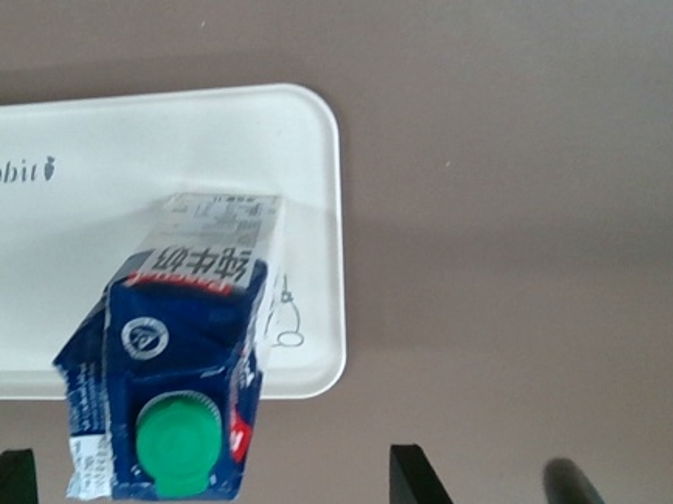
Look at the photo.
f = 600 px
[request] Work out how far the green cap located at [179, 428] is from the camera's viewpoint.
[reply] 214 mm
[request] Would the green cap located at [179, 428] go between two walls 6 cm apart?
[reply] yep
